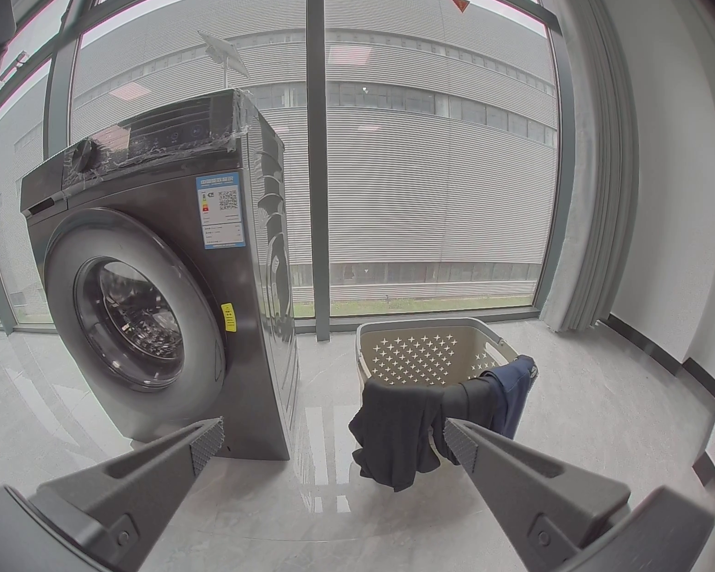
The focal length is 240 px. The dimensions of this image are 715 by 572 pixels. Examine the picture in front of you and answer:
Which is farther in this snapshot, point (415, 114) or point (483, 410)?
point (415, 114)

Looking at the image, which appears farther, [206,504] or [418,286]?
[418,286]

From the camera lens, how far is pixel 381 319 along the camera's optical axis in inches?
51.02

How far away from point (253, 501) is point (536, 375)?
751 mm

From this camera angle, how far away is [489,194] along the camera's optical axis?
1.20m

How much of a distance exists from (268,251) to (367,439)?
0.42 m

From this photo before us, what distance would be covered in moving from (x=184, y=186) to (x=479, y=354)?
784 mm

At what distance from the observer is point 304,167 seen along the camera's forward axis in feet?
3.14

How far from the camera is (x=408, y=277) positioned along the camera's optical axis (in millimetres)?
1293

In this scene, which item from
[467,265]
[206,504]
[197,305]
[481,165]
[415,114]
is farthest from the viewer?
[467,265]

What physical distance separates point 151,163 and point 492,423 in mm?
772

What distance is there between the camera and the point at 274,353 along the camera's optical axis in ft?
1.51

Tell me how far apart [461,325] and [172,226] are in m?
0.73

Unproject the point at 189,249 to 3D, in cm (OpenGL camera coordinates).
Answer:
(-26.0, 6.1, -31.9)

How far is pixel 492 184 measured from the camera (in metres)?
1.19

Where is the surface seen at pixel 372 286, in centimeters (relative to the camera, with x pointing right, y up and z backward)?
(8.3, -0.5, -127.7)

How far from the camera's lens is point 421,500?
47.0cm

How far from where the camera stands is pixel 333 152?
1.01 m

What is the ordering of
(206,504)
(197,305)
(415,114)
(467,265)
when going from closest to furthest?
(197,305) → (206,504) → (415,114) → (467,265)

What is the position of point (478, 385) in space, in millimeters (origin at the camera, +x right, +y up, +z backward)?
(247, -194, -435)

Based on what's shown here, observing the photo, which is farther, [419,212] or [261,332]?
[419,212]

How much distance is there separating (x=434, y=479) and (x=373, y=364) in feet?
1.23

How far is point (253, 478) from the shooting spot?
48.9cm
